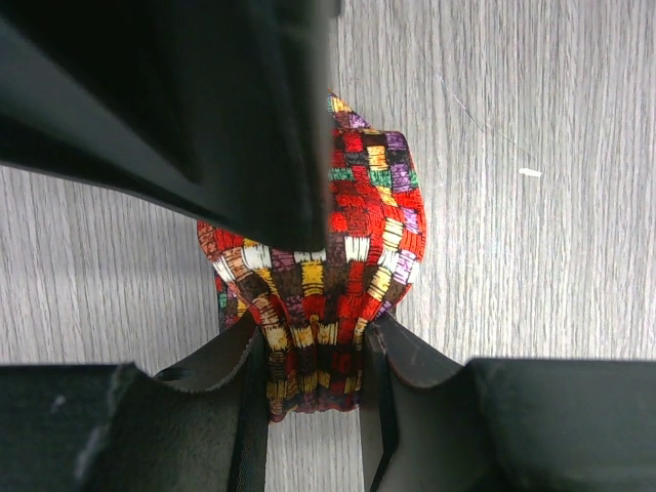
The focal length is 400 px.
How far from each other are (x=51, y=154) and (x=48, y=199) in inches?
4.88

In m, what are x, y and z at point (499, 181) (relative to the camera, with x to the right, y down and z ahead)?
(0.068, -0.026, 0.159)

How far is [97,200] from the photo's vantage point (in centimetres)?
16.2

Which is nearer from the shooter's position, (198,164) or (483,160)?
(198,164)

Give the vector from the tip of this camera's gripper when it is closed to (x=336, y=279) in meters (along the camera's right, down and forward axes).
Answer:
(0.005, -0.010, -0.041)

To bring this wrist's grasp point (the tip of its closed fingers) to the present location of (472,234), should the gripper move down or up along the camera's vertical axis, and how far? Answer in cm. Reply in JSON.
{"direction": "up", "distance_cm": 2.4}

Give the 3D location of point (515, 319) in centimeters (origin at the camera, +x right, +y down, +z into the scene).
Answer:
(7.7, 2.9, 16.5)

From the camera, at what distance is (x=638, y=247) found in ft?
0.529

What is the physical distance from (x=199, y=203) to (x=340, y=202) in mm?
45

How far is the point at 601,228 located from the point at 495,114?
63mm

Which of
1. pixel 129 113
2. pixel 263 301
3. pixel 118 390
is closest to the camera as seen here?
pixel 118 390

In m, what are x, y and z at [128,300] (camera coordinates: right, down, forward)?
(-0.083, 0.022, 0.166)

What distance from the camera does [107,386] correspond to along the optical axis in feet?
0.108

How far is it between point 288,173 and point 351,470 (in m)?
0.053

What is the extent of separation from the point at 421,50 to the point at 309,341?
0.390ft

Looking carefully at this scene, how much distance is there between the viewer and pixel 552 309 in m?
0.165

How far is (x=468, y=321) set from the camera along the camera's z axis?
0.166 m

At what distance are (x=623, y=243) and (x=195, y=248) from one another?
17.4 centimetres

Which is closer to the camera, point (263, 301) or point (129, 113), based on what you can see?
point (129, 113)

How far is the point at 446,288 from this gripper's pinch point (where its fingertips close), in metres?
0.054

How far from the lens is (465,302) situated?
0.165 metres

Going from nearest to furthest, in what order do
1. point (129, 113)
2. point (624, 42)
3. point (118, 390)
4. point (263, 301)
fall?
1. point (118, 390)
2. point (129, 113)
3. point (263, 301)
4. point (624, 42)

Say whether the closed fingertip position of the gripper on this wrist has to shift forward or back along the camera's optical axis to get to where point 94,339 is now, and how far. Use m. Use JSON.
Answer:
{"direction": "forward", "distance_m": 0.019}

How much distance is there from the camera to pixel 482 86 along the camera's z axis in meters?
0.156

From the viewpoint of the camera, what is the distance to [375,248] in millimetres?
108

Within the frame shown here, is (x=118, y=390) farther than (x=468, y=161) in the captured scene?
No

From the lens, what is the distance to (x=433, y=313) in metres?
0.166
